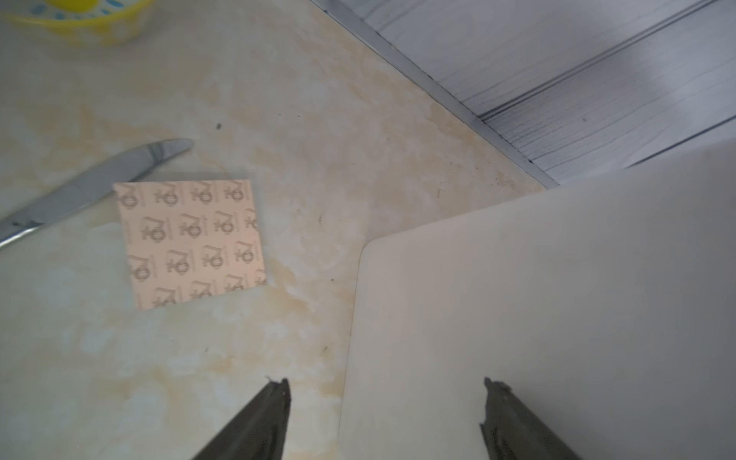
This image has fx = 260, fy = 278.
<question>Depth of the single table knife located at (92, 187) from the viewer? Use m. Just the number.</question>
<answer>0.164</answer>
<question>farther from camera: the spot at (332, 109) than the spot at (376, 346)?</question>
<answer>Yes.</answer>
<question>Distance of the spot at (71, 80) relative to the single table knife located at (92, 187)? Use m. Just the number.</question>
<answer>0.065</answer>
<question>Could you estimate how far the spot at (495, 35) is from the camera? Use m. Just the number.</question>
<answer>0.266</answer>
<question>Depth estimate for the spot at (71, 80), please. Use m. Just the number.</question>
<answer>0.164</answer>
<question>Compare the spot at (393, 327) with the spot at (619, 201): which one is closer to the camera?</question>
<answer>spot at (619, 201)</answer>
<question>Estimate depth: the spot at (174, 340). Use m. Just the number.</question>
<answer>0.176</answer>
